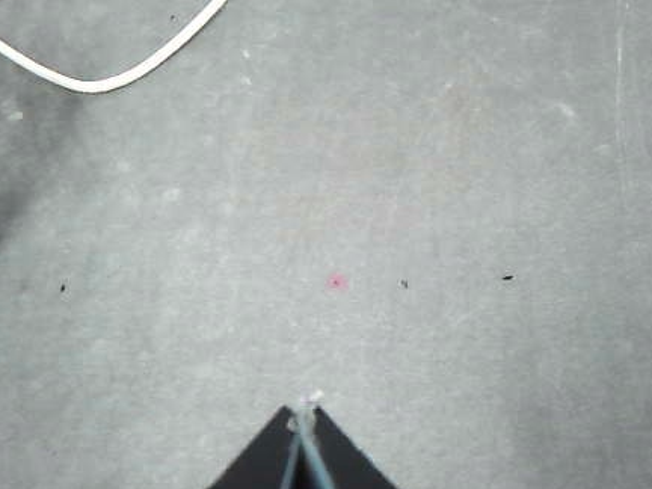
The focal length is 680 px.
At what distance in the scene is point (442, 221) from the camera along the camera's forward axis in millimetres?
380

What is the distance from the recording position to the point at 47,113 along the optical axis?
478 millimetres

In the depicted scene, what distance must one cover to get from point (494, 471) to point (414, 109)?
229 mm

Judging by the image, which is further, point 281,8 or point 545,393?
point 281,8

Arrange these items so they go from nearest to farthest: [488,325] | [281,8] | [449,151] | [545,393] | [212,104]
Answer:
[545,393] → [488,325] → [449,151] → [212,104] → [281,8]

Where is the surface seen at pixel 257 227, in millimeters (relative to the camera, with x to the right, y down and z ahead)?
(-40, -10, 396)

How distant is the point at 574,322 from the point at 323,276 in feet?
0.425

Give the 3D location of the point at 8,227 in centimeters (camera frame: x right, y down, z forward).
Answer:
(-19.8, -1.1, 42.3)

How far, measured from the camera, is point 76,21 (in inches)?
21.07

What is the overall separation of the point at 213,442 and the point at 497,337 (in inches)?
5.84

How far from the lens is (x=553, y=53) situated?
1.451 ft

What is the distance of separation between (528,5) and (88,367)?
14.31 inches

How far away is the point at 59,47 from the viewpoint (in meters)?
0.519

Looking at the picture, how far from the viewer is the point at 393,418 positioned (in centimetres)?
31.9

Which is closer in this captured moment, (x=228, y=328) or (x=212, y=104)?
(x=228, y=328)

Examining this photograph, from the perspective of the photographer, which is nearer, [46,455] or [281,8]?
[46,455]

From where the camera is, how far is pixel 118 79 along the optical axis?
48.2 cm

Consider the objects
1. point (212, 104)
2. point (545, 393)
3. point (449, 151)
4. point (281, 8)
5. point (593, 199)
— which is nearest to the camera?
point (545, 393)

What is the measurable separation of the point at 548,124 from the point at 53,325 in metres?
0.307

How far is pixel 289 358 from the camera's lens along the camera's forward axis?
34.5cm

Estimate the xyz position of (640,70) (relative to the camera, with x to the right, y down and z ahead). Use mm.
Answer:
(189, -105, 424)

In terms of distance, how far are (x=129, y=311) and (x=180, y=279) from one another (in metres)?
0.033

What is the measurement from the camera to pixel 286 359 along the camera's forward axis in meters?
0.344
